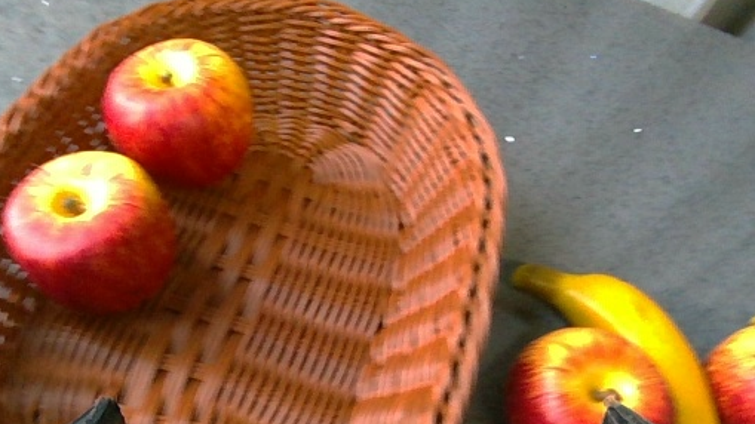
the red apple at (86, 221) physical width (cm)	6.4
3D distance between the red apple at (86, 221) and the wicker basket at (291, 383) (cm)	11.7
